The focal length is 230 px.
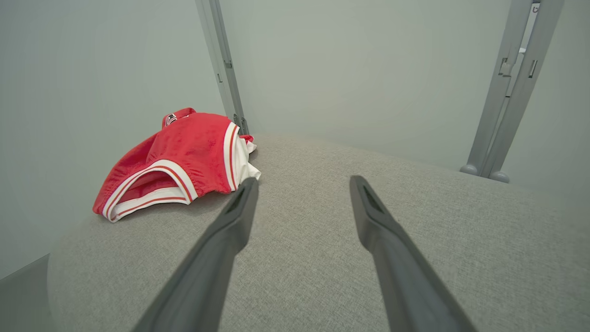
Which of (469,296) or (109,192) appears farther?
(109,192)

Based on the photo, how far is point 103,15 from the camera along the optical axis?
652 mm

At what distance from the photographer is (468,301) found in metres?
0.184

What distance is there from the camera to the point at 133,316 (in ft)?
0.727

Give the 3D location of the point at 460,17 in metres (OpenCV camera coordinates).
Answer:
(0.362, -0.323, 0.482)

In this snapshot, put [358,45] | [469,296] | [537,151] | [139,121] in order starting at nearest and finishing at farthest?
[469,296], [537,151], [358,45], [139,121]

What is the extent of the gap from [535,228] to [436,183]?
0.117 metres

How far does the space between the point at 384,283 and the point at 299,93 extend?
2.807 ft

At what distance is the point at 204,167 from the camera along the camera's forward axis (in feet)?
1.107

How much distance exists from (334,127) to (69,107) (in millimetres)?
842

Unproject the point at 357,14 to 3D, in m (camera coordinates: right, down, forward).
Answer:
(0.172, -0.414, 0.618)

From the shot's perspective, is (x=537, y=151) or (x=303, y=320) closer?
(x=303, y=320)

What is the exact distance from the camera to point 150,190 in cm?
35.2

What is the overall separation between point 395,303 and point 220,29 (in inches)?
45.05

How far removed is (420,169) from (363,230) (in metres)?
0.337

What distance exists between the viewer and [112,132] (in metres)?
0.755

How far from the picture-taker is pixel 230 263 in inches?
2.99

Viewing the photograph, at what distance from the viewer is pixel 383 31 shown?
596mm

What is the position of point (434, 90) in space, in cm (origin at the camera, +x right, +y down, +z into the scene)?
(35.7, -19.1, 57.6)

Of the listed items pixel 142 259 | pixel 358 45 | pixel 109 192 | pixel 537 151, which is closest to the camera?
pixel 142 259

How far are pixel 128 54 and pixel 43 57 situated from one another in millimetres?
218

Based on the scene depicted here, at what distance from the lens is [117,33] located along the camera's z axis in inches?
27.40

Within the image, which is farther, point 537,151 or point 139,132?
point 139,132
